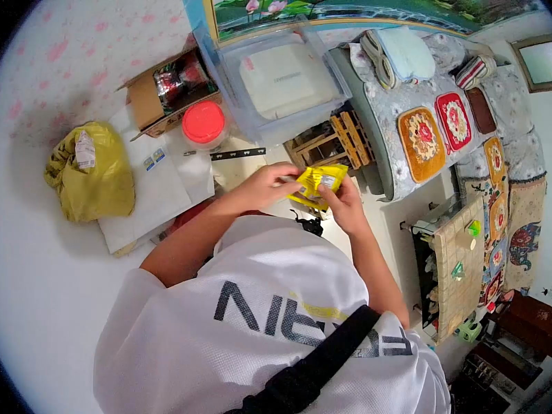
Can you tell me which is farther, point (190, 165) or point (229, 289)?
point (190, 165)

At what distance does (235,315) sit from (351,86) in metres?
1.085

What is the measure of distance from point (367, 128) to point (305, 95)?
0.487 metres

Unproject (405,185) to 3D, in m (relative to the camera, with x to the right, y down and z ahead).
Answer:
(0.680, -0.119, 0.970)

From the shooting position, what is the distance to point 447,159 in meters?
0.999

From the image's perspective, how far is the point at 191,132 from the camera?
1.660ft

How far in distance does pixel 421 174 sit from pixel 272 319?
3.659 feet

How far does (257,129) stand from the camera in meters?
0.545

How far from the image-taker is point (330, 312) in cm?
20.9

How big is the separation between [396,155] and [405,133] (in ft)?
0.410

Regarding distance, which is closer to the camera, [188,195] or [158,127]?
[158,127]

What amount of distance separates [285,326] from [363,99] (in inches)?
41.17

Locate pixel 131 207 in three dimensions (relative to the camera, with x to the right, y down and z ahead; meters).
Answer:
(-0.538, 0.000, 0.658)

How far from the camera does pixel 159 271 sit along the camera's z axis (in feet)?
1.017

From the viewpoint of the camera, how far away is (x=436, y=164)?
0.956 meters

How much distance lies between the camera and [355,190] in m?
0.377

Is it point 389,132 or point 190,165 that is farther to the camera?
point 389,132

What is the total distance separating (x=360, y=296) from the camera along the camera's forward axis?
25.2 cm

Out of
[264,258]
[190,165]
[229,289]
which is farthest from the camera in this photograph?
[190,165]

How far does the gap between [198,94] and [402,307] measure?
794mm

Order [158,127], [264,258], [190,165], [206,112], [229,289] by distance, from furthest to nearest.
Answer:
1. [190,165]
2. [158,127]
3. [206,112]
4. [264,258]
5. [229,289]

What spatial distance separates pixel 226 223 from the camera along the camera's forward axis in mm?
384

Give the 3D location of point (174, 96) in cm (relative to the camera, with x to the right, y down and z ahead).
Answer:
(-33.9, -36.2, 57.5)
